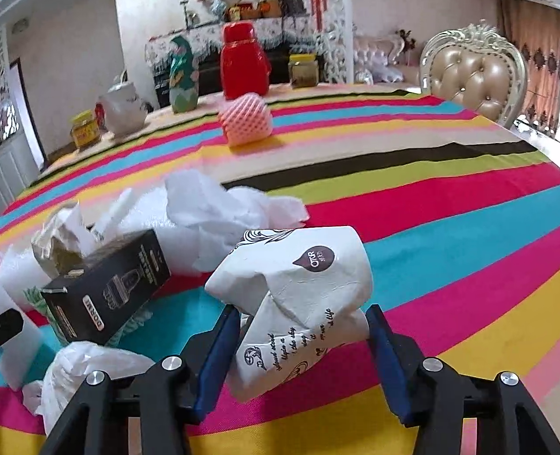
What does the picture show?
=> A black gripper is at a crumpled white printed paper cup on a table with a colourful striped cloth, with crumpled litter, a small black box and some containers around.
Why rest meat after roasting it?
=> Resting lets the juices settle back into the meat, so less runs out when it is cut.
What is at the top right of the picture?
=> It is an ornate chair with a tufted, cream-coloured back.
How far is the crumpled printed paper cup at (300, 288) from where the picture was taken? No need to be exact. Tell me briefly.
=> Roughly 96 mm from the viewpoint.
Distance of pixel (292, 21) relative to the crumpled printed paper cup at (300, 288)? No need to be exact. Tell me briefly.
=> Somewhere around 2824 mm.
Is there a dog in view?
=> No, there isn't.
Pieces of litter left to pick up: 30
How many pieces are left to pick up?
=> 30 pieces.
